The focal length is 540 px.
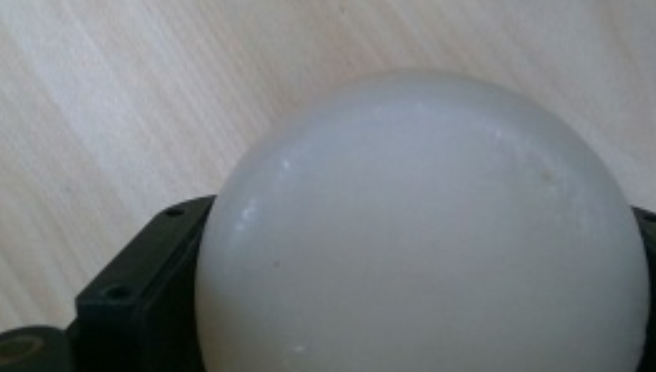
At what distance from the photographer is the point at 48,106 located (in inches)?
6.23

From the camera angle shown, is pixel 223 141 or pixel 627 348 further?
pixel 223 141

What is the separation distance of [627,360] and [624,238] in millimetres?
17

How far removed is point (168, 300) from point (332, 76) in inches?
3.70

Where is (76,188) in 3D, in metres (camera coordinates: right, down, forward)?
(-0.073, 0.001, 0.160)

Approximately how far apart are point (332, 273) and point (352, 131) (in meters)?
0.019

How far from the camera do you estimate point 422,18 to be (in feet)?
0.487

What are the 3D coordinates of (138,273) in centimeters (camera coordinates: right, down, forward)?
(-2.5, 1.2, 7.3)

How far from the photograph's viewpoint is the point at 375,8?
0.149 m

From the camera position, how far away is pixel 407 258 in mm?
71

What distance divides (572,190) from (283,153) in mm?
39

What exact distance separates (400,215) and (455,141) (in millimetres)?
12

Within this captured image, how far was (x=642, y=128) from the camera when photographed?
0.146 m

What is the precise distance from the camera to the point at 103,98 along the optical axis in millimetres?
157

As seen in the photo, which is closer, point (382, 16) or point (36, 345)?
point (36, 345)

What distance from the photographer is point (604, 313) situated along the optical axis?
0.235ft

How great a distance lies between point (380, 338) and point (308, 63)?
97 millimetres

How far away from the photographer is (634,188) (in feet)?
0.485

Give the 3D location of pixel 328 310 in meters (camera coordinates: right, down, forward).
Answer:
(0.000, 0.017, 0.073)

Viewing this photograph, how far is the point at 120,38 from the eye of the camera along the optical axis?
0.508ft

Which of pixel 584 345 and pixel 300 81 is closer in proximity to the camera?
pixel 584 345
